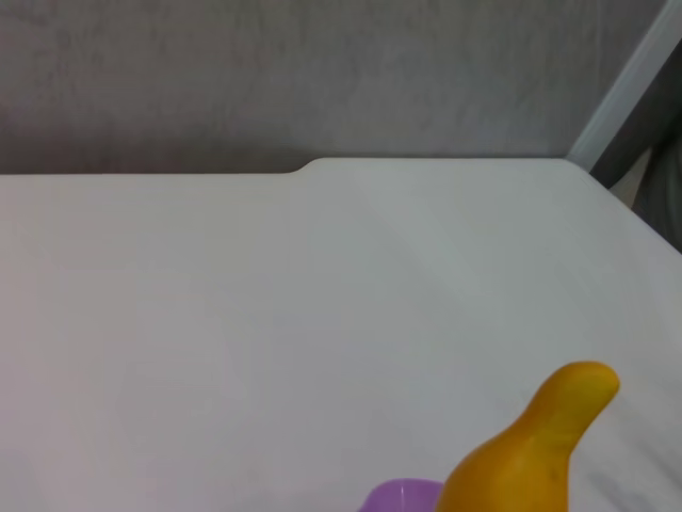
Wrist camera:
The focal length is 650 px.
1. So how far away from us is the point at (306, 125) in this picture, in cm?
~55.7 cm
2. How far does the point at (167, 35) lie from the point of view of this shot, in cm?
~44.6 cm
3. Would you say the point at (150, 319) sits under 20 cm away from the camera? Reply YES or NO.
NO
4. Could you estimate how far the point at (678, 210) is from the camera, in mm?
~832 mm
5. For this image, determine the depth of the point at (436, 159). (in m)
~0.663 m
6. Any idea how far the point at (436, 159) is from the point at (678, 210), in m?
~0.375 m
